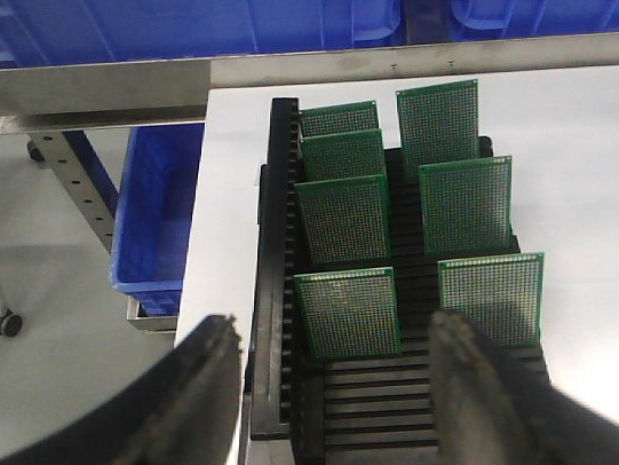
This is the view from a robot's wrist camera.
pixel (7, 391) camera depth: 122.3 centimetres
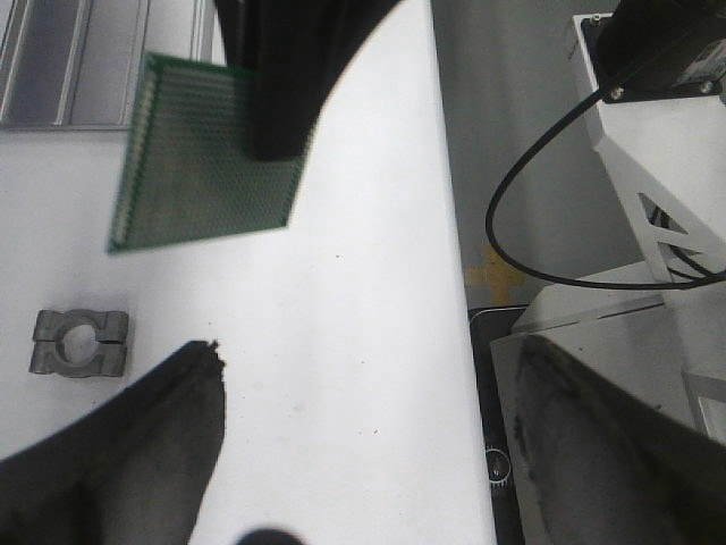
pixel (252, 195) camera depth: 19.7 centimetres
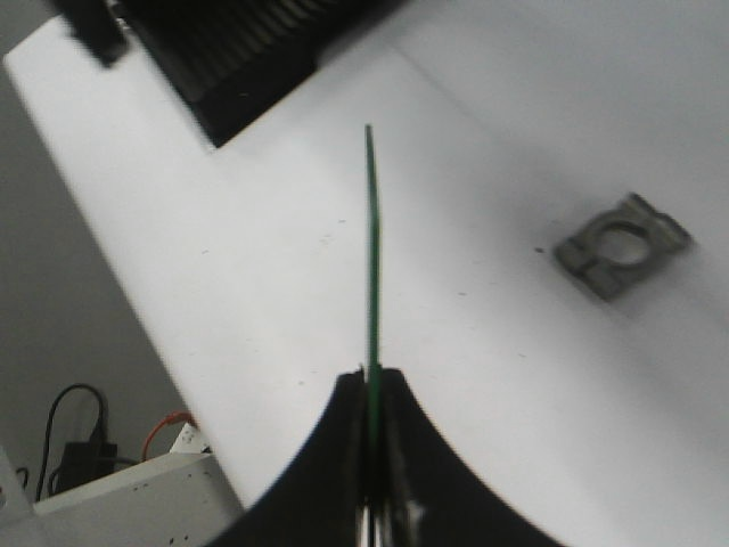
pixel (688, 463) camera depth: 25.5 centimetres
